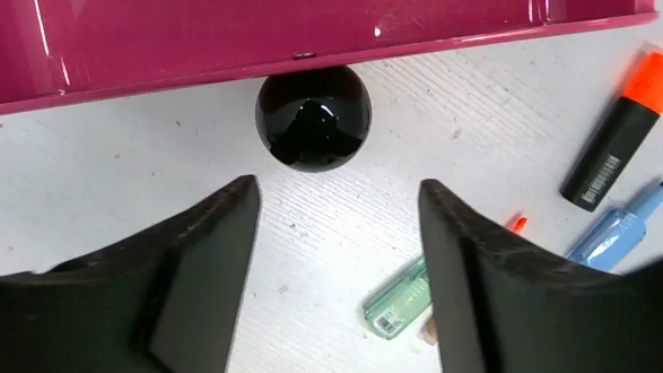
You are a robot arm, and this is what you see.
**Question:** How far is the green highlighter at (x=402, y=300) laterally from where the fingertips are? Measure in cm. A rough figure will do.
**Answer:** 4 cm right or so.

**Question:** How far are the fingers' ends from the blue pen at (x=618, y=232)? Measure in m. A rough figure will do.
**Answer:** It measures 0.23 m.

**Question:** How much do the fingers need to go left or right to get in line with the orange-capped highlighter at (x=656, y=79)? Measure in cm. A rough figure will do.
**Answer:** 19 cm right or so.

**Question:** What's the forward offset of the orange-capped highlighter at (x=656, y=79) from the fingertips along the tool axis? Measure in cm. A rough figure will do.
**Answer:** Roughly 12 cm ahead of the tips.

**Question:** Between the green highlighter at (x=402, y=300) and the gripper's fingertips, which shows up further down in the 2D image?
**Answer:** The green highlighter at (x=402, y=300) is further down in the 2D image.

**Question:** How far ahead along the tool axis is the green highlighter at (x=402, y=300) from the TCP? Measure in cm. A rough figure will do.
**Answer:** Something like 2 cm.

